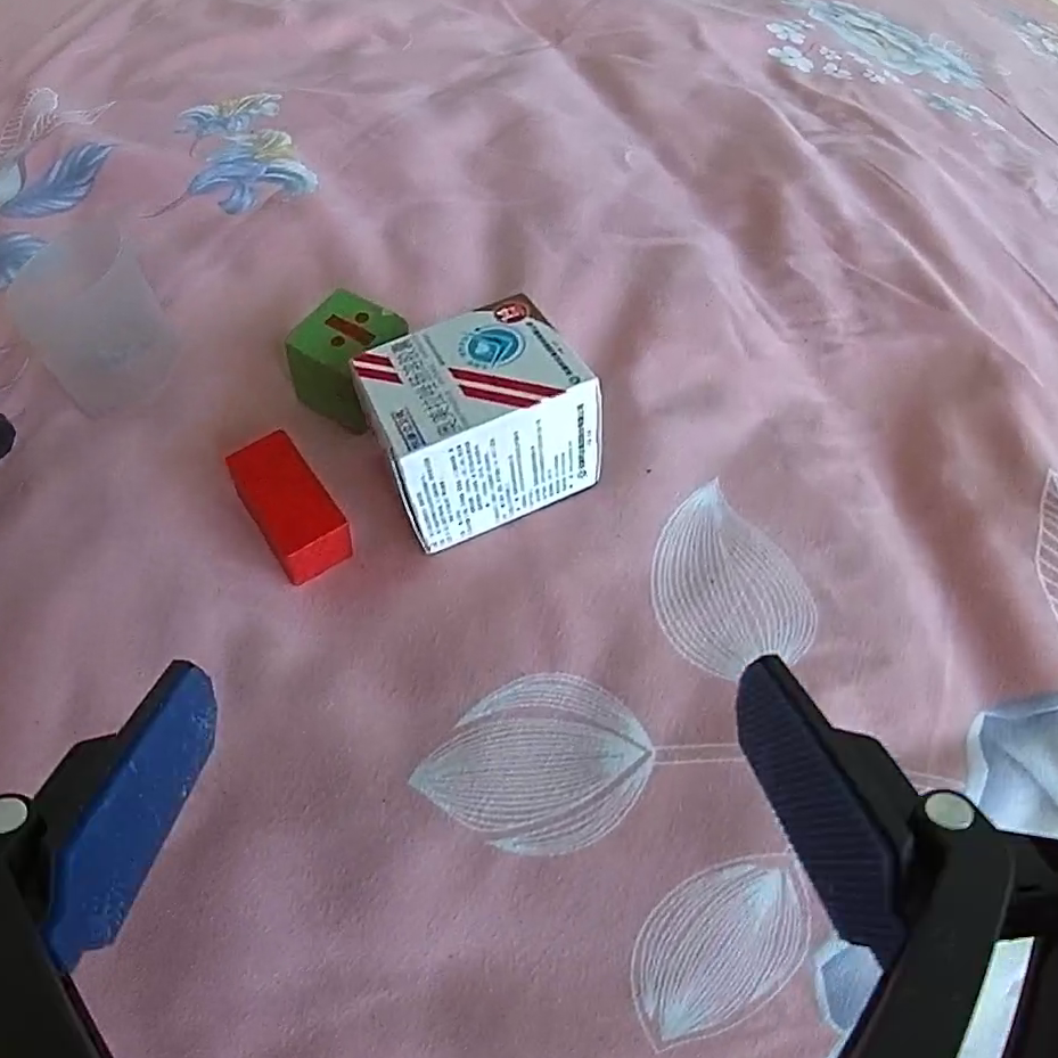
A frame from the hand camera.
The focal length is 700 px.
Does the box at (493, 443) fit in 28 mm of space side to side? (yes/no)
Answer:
no
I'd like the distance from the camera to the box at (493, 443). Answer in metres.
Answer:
0.17 m
